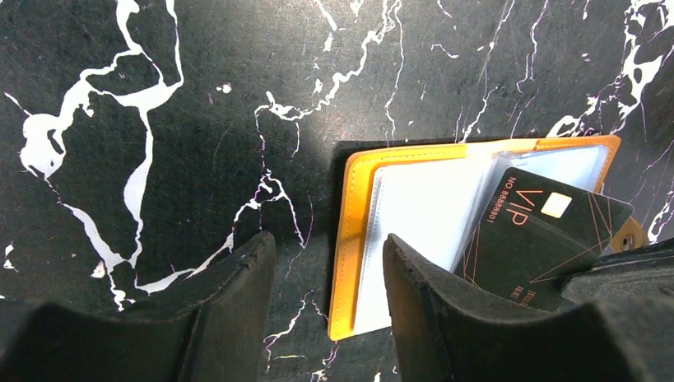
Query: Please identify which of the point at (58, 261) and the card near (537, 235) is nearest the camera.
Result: Going with the point at (58, 261).
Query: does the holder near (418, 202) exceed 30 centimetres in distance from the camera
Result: No.
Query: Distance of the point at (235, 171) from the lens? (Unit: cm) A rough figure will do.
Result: Estimated at 13 centimetres.
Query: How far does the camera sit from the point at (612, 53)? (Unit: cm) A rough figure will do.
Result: 17 centimetres from the camera.
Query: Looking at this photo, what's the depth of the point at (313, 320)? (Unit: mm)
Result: It's roughly 180 millimetres from the lens.
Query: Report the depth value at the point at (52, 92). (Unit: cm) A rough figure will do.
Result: Approximately 10 centimetres.
